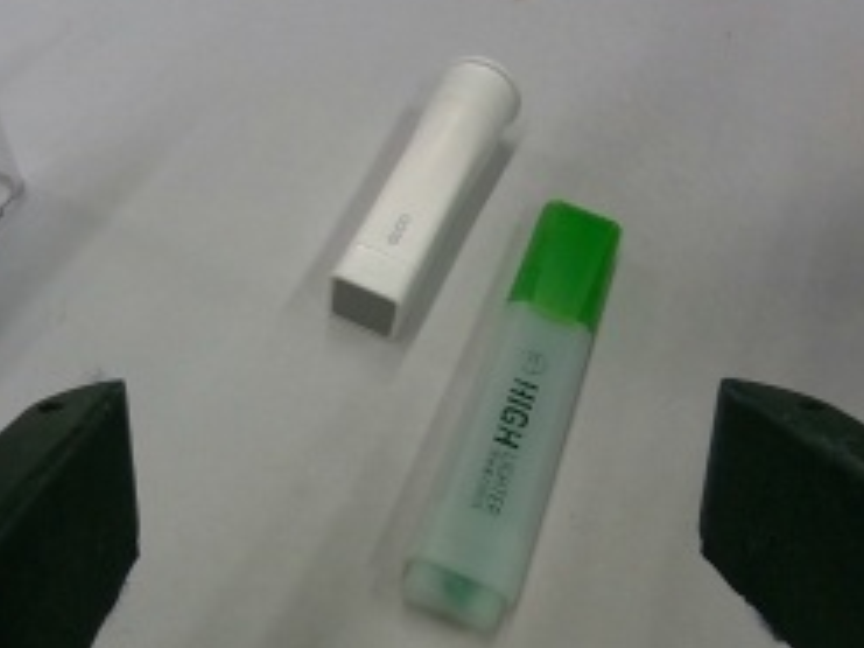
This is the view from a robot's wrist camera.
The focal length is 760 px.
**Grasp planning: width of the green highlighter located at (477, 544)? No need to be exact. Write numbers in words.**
Two centimetres.

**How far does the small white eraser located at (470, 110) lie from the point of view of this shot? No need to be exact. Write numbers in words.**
Twenty-two centimetres.

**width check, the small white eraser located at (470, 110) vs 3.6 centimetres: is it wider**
No.

